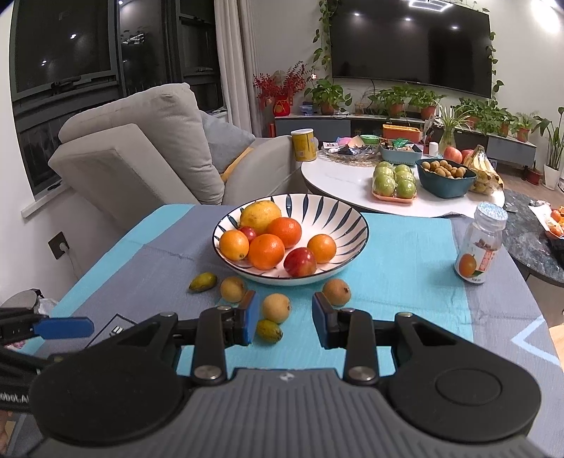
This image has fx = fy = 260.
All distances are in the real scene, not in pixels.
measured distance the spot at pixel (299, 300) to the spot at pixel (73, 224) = 111.1 centimetres.
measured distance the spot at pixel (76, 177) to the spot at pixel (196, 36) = 184.1 centimetres.
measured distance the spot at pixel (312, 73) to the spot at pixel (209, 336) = 258.1 centimetres.
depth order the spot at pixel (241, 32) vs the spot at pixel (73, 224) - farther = The spot at pixel (241, 32).
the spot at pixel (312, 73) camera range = 212.9 centimetres.
